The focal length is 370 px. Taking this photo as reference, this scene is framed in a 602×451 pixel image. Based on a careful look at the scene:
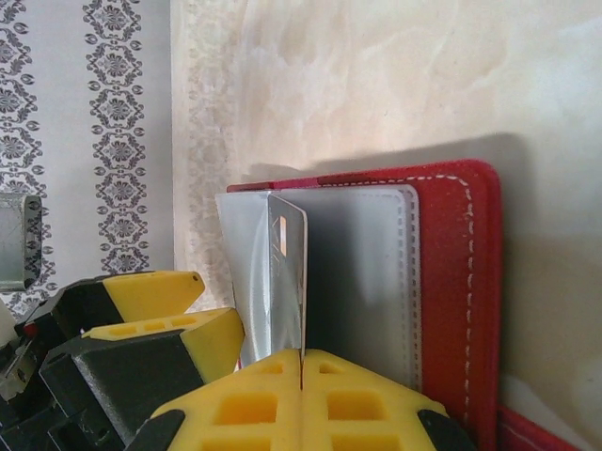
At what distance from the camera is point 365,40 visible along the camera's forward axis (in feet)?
0.304

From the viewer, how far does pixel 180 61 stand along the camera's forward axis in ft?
1.327

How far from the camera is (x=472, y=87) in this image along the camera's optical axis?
2.54 inches

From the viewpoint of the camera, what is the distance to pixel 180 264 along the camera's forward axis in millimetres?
491

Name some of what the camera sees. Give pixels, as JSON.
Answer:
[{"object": "credit card", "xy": [289, 283]}]

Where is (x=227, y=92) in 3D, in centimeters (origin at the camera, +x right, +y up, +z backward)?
(-4.4, 8.2, -22.2)

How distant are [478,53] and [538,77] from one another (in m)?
0.013

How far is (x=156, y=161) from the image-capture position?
1.874ft

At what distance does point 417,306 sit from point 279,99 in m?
0.104

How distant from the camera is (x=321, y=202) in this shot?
0.102 meters

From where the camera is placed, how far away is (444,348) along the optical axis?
6.7cm

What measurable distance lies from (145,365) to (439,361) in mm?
109

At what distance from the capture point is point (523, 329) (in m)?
0.058

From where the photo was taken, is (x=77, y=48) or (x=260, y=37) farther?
(x=77, y=48)

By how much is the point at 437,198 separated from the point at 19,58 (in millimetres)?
599

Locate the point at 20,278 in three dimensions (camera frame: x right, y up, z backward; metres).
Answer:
(-0.118, -0.021, -0.154)

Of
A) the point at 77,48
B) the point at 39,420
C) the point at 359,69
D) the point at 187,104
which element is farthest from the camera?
the point at 77,48

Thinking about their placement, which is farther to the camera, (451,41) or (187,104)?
(187,104)
